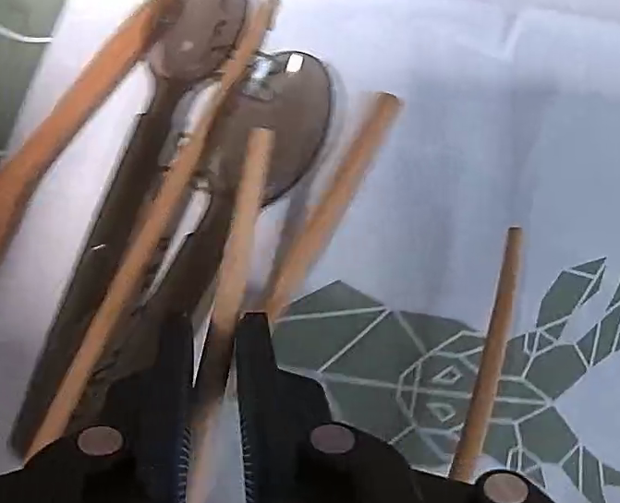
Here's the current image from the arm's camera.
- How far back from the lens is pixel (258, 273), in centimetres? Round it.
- Approximately 15 cm.
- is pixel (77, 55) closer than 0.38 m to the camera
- Yes.
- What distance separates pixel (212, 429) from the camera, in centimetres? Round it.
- Roughly 13 cm.
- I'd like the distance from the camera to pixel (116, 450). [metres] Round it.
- 0.08 m, roughly.
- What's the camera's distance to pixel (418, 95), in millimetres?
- Pixel (418, 95) sits about 166 mm away.
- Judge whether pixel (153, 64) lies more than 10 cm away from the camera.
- Yes.
